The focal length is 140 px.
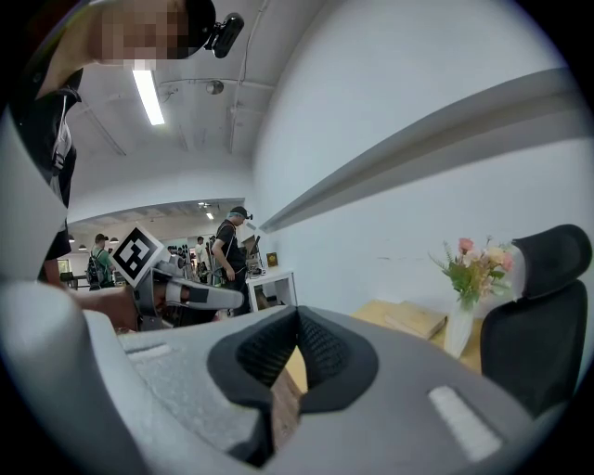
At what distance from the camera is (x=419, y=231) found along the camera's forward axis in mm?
515

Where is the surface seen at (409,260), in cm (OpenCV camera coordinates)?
(53.9, 11.3, 56.2)

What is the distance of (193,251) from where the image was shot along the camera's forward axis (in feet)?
13.574

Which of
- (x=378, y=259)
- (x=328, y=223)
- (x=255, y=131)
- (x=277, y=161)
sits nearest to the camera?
(x=378, y=259)

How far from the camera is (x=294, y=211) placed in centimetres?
162.1

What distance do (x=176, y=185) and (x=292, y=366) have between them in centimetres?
339.2

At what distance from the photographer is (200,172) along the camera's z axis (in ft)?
8.028

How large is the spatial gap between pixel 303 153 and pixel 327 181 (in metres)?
0.359

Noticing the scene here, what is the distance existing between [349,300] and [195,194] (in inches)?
123.02

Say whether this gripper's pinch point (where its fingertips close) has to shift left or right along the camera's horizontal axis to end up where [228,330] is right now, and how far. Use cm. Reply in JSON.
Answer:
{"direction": "left", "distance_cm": 2.9}

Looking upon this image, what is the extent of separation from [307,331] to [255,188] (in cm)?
297.1

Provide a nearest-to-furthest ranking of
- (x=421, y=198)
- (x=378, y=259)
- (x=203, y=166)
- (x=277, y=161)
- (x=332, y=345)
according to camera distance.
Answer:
(x=332, y=345) < (x=421, y=198) < (x=378, y=259) < (x=277, y=161) < (x=203, y=166)

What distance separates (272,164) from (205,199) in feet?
5.744

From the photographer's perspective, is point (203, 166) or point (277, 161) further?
point (203, 166)

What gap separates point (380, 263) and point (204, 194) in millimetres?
3103

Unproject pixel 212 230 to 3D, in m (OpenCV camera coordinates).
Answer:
(-2.954, -0.214, 4.421)

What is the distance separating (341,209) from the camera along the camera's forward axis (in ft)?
3.130

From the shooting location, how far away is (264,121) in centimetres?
187.5

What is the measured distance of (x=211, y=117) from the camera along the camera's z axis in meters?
1.770

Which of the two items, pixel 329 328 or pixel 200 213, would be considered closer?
pixel 329 328

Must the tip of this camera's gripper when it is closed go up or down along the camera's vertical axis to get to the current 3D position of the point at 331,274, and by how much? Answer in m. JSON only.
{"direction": "down", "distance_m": 0.259}

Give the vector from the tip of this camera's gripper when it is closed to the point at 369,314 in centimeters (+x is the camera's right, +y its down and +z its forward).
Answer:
(37.2, 34.2, 50.0)

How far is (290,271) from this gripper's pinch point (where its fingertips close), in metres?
1.799

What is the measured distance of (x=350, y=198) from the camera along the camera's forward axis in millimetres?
865

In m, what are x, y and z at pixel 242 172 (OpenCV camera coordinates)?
(-1.221, -1.448, 2.858)

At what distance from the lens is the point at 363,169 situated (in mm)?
716

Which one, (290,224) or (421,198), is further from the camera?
(290,224)
